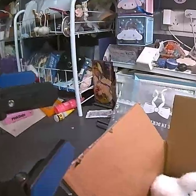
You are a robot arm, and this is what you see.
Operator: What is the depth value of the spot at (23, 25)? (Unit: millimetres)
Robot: 583 millimetres
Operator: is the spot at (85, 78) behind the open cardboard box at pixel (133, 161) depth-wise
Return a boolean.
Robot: true
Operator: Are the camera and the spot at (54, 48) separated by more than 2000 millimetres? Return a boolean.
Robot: false
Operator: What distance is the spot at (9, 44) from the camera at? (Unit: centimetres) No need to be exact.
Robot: 79 centimetres
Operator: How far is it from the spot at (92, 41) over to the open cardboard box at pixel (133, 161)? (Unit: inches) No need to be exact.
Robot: 24 inches
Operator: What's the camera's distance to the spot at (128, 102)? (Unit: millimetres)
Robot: 416 millimetres
